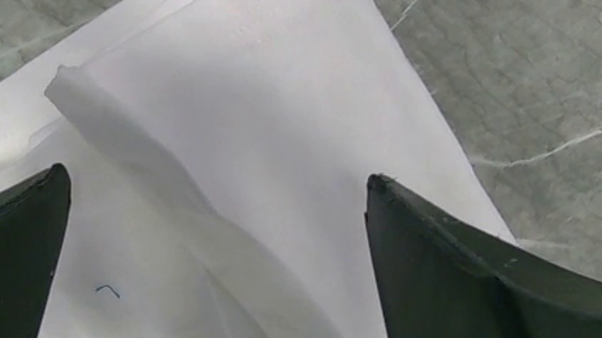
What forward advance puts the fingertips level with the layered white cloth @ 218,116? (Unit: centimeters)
Approx. 3.1cm
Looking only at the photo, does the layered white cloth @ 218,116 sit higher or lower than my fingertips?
Higher
